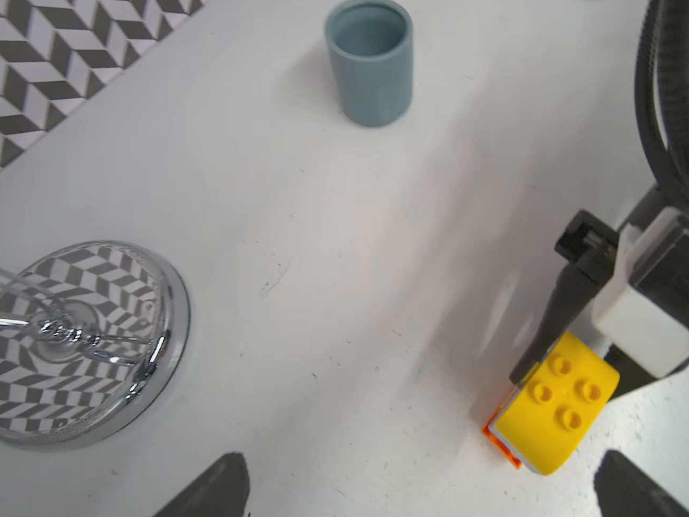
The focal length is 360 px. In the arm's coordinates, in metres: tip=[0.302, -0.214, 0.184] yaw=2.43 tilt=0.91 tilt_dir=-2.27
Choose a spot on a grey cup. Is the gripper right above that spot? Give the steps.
Grey cup: pixel (370, 60)
Spot straight below the gripper: (404, 443)
Error right in the picture ≈ -0.022 m
Error up in the picture ≈ 0.254 m
Picture right, in the arm's axes = (cos(yaw), sin(yaw)) = (cos(2.43), sin(2.43)) = (-0.757, 0.653)
Picture up, in the arm's axes = (-sin(yaw), cos(yaw)) = (-0.653, -0.757)
Move = error right × picture right + error up × picture up = -0.022 × (-0.757, 0.653) + 0.254 × (-0.653, -0.757) = (-0.149, -0.207) m
Target = tip + move = (0.302, -0.214) + (-0.149, -0.207) = (0.153, -0.421) m
Length of the move = √((-0.149)² + (-0.207)²) = 0.255 m
Lined up (within 0.02 m)? 0.255 ≥ 0.02, so no
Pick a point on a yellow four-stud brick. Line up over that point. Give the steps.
Yellow four-stud brick: pixel (558, 401)
Spot straight below the gripper: (404, 443)
Error right in the picture ≈ 0.077 m
Error up in the picture ≈ 0.019 m
Picture right, in the arm's axes = (cos(yaw), sin(yaw)) = (cos(2.43), sin(2.43)) = (-0.757, 0.653)
Picture up, in the arm's axes = (-sin(yaw), cos(yaw)) = (-0.653, -0.757)
Move = error right × picture right + error up × picture up = 0.077 × (-0.757, 0.653) + 0.019 × (-0.653, -0.757) = (-0.071, 0.036) m
Target = tip + move = (0.302, -0.214) + (-0.071, 0.036) = (0.231, -0.178) m
Length of the move = √((-0.071)² + 0.036²) = 0.080 m
Lined up already (within 0.02 m)? 0.080 ≥ 0.02, so no
